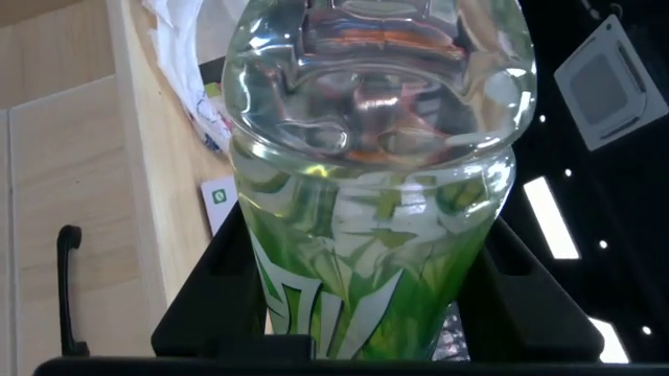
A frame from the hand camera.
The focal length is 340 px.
The surface at (72,166) to the surface at (2,243), how far? Give it in centimetres. Number only.
11.4
Let me know the depth of the surface at (153,71). Give it in centimetres. Number only.
42.2
What's the depth of the surface at (89,180) in this frame? Give it in centimetres. Number only.
37.6
Camera-to-surface at (72,166) range? Give it in centimetres. Number only.
38.5
Calculate the distance from the surface at (24,172) to the surface at (153,71). Give it in centimetres. Number only.
19.0
Measure the surface at (82,200) to the surface at (89,180), straight line. Give it in centimetres. Number only.
2.3
